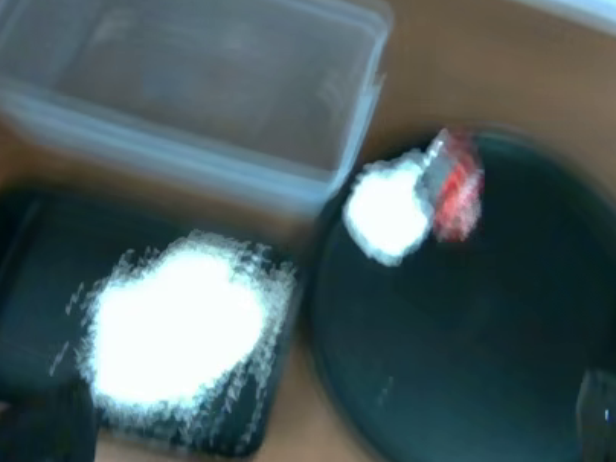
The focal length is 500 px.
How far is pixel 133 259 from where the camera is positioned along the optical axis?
0.46 meters

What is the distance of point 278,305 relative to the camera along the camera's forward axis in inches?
17.81

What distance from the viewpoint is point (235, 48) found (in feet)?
1.75

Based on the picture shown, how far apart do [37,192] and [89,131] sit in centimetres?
8.3

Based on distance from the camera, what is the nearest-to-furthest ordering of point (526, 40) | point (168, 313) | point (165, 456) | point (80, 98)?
1. point (165, 456)
2. point (168, 313)
3. point (80, 98)
4. point (526, 40)

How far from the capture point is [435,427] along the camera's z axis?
0.43 meters

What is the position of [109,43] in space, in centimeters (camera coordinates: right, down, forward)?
(-20.8, -19.7, 52.9)

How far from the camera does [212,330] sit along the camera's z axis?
0.44m

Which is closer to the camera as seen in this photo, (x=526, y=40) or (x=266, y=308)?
(x=266, y=308)

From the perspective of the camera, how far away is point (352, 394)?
0.43 meters

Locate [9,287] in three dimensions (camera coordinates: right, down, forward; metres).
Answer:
(-0.255, 0.048, 0.439)

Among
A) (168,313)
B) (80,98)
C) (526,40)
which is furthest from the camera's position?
(526,40)

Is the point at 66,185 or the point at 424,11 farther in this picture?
the point at 424,11

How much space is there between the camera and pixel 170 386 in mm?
424

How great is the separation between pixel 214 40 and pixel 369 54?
0.18m

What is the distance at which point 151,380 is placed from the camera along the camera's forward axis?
424mm

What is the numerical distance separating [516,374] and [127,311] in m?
0.35

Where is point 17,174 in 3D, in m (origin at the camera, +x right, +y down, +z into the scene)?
(-0.268, -0.052, 0.473)

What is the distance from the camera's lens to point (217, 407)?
42.2 centimetres

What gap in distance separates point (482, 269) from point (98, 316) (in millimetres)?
356

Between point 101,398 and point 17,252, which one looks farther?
point 17,252

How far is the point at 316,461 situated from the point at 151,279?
21.1 cm

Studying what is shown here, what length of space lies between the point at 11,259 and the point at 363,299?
0.31 metres
